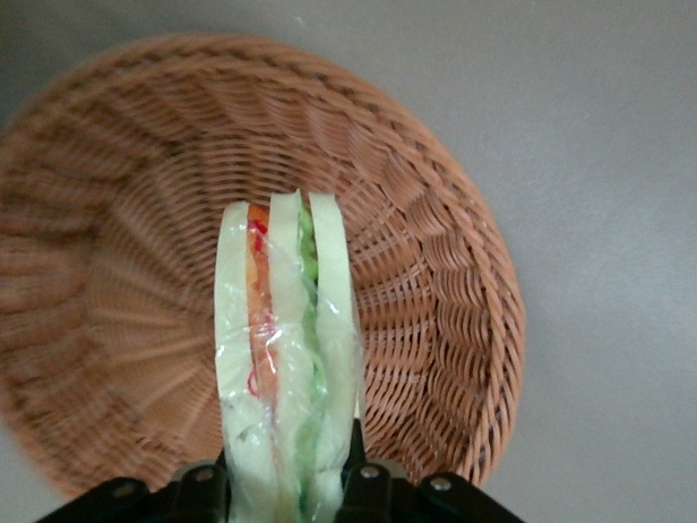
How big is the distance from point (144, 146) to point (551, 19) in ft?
0.717

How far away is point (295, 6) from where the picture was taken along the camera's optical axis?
0.229 m

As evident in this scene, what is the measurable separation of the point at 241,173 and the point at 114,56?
0.254 feet

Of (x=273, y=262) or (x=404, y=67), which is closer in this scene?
(x=273, y=262)

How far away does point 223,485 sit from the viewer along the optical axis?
0.114 metres

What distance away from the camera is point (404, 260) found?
236mm

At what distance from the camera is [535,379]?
25.4 centimetres

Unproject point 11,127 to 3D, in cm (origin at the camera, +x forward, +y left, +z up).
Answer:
(21.2, 16.0, 6.4)

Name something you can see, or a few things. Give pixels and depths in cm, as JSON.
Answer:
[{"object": "sandwich", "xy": [287, 349], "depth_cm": 11.9}, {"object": "basket", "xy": [114, 214], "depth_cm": 25.5}]

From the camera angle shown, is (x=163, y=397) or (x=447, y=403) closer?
(x=447, y=403)

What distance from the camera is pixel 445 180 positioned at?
19.2 cm

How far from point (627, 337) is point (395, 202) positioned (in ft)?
0.497

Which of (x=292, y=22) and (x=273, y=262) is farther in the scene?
(x=292, y=22)

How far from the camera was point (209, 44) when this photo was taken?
7.58 inches

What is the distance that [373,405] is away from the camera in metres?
0.253

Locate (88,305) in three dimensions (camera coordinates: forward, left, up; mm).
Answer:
(264, 155, -26)

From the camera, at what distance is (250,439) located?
0.117 meters
